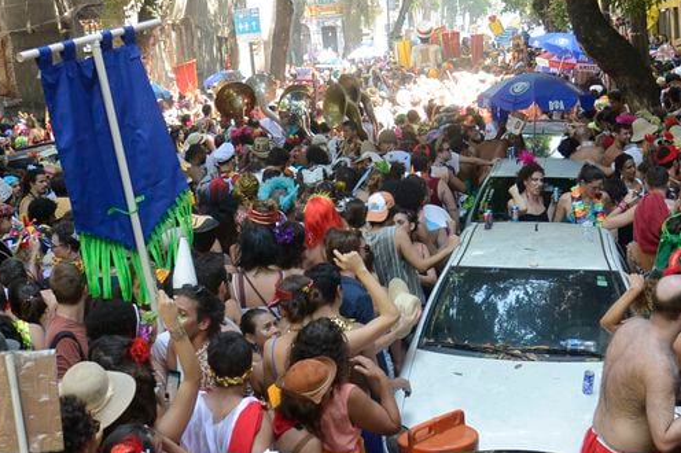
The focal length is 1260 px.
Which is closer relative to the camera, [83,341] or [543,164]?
[83,341]

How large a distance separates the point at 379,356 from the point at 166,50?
113 ft

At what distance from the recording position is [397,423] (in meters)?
5.84

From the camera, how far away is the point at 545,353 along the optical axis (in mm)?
7429

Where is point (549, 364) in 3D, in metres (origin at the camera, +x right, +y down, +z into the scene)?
(1.22, 0.80, 7.31)

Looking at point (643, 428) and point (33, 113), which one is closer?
point (643, 428)

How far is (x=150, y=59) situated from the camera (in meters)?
34.5

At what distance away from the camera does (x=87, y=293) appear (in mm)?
7250

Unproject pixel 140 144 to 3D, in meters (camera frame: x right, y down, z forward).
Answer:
(-1.02, -0.42, 6.38)

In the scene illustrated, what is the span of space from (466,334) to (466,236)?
1384mm

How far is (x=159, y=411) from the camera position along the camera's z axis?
5.90 metres

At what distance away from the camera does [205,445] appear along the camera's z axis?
5.49 metres

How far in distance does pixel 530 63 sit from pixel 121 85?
2463cm

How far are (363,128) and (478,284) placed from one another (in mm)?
10213

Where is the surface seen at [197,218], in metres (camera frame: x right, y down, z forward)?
(-1.07, -0.06, 9.37)

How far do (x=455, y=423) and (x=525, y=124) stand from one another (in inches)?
458

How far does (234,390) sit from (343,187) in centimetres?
541

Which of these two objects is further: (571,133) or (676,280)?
(571,133)

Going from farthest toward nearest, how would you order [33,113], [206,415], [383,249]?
[33,113] → [383,249] → [206,415]

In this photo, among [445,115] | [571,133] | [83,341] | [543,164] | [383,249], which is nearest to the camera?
[83,341]

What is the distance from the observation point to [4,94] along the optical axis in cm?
2948

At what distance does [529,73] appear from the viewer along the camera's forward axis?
1766 cm

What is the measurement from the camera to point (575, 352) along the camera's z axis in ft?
24.3
